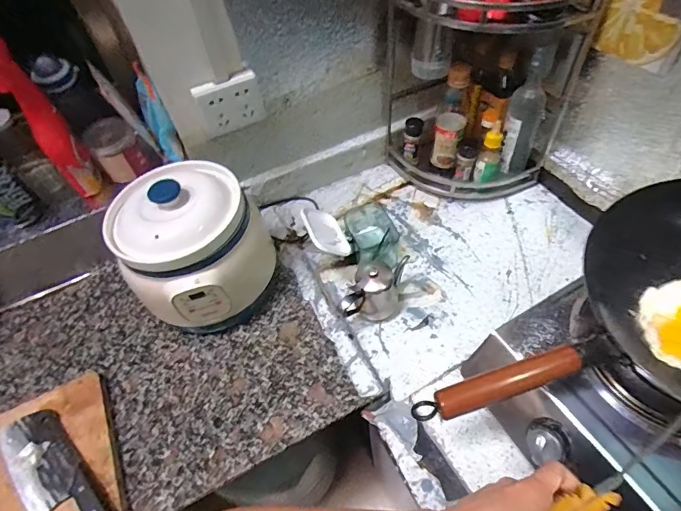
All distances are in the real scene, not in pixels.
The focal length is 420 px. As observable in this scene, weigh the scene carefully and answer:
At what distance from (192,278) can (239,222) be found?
0.107 meters

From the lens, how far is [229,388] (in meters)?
0.672

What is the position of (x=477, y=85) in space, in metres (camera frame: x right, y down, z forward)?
(0.280, -0.348, 0.847)

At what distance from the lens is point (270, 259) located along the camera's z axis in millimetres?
711

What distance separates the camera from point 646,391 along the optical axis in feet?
1.644

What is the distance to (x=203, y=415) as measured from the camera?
648 millimetres

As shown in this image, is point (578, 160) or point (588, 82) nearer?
point (588, 82)

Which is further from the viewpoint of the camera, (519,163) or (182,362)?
(519,163)

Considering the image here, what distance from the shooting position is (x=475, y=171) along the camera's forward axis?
2.809 ft

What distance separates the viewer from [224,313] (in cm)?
67.8

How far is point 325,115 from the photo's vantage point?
841mm

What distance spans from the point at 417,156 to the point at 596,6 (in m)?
0.404

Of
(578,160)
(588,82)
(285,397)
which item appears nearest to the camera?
(285,397)

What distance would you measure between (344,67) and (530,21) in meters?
0.323

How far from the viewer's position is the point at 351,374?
2.181ft

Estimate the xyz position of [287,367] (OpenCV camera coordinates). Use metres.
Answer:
(-0.086, 0.181, 0.683)

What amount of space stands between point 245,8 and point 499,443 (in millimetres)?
738

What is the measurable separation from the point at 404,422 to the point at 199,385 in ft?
1.081

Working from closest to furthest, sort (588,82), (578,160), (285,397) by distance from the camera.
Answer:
(285,397)
(588,82)
(578,160)

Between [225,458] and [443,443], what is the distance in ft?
1.024

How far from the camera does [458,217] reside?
0.864 m

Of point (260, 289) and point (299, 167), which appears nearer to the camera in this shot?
point (260, 289)

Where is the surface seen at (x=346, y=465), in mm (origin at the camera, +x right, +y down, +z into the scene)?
(17, 589, 1175)
